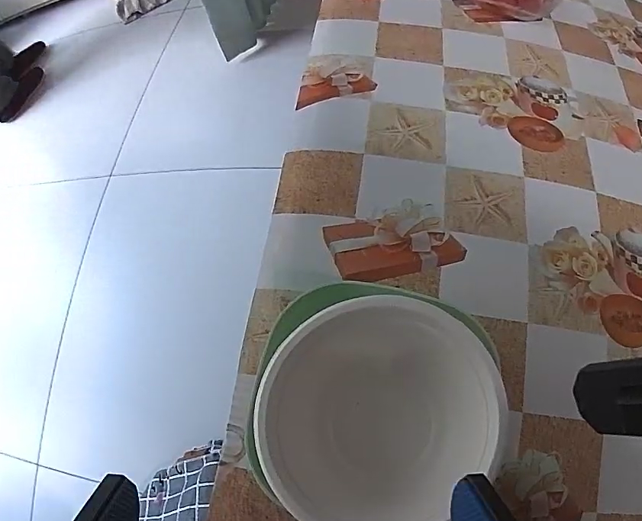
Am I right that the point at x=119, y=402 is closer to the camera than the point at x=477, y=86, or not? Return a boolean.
false
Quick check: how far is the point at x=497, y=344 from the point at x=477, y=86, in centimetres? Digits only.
24.0
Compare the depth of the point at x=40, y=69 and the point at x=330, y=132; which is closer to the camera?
point at x=330, y=132
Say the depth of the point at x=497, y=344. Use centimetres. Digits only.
29.1
